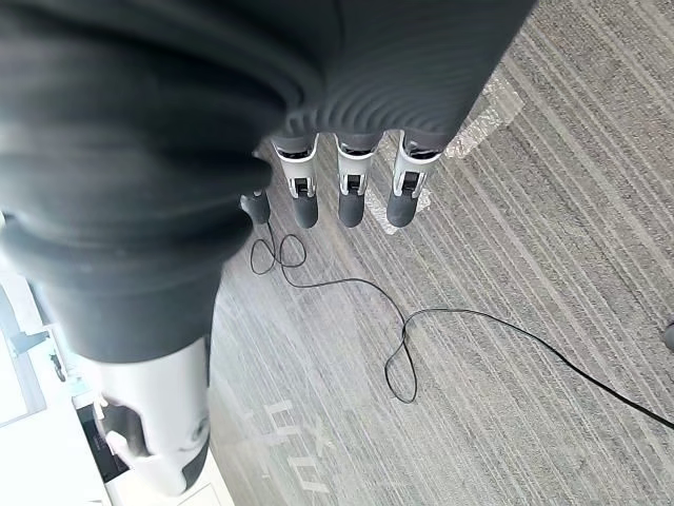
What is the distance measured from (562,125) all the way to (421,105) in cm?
55.1

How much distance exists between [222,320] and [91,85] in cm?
170.2

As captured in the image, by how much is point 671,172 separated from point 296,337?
1.022 meters

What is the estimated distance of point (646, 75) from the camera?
1.401 ft

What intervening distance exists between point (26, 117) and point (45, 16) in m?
0.015

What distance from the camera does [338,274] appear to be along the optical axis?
94.8cm

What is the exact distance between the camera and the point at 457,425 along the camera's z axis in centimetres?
79.5

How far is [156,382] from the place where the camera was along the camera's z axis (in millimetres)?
80

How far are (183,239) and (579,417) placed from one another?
30.58 inches

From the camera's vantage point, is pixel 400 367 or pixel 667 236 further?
pixel 400 367

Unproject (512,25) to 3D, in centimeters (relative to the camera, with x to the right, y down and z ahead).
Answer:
(4.4, -5.6, 7.6)

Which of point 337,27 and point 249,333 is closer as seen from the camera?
point 337,27

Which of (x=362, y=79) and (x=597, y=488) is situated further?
(x=597, y=488)

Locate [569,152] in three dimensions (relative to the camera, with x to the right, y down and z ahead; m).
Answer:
(0.378, -0.178, 0.508)

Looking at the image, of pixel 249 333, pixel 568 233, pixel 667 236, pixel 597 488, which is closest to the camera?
pixel 667 236

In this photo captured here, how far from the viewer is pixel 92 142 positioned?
0.170 ft

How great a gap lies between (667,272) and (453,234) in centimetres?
31.3

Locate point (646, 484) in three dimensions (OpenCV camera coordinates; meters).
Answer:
(0.549, 0.363, 0.547)

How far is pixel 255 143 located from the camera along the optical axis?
6.9cm

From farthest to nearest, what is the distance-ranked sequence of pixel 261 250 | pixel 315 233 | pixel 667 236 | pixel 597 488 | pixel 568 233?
pixel 261 250 → pixel 315 233 → pixel 597 488 → pixel 568 233 → pixel 667 236

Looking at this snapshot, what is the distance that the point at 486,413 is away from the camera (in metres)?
0.733

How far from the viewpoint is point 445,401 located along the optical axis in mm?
799

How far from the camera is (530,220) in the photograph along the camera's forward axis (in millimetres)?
571
